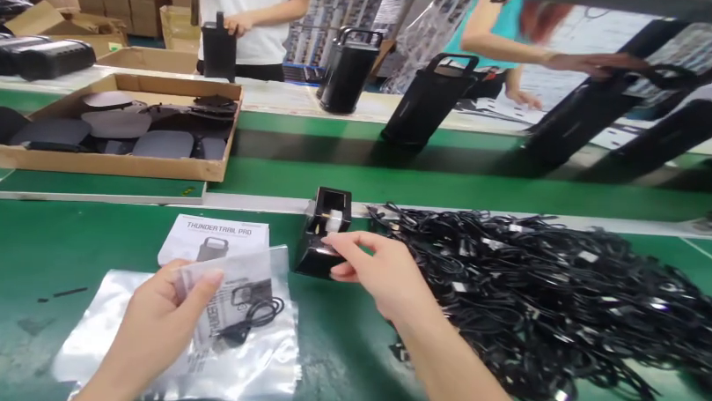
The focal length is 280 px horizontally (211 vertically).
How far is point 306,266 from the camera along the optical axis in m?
0.366

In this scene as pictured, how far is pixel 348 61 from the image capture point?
0.670 meters

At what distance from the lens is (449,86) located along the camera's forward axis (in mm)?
620

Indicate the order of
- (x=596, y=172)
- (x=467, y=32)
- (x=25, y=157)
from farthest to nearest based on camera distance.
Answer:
(x=596, y=172), (x=467, y=32), (x=25, y=157)

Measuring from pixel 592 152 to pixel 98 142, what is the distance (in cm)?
144.1

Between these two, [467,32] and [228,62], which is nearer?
[228,62]

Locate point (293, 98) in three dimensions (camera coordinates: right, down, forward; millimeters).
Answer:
(-183, -420, 802)

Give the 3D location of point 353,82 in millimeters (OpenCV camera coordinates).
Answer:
(2, -420, 725)

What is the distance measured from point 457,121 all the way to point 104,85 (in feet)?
3.359

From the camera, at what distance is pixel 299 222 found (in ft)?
1.406

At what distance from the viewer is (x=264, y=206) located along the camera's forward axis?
0.428 metres

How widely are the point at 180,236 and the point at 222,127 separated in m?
0.270

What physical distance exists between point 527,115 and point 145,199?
4.263 feet

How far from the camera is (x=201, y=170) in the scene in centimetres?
37.1

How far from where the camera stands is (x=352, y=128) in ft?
2.895

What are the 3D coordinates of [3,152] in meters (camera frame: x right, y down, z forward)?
(-0.473, -0.075, 0.250)

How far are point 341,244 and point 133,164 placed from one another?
12.53 inches

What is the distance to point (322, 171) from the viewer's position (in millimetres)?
894

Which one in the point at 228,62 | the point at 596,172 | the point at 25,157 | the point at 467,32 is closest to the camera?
the point at 25,157

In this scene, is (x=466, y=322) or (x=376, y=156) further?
(x=376, y=156)

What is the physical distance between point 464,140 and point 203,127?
0.818m

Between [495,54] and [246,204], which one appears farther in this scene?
[495,54]

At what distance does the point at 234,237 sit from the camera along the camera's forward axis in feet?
1.149
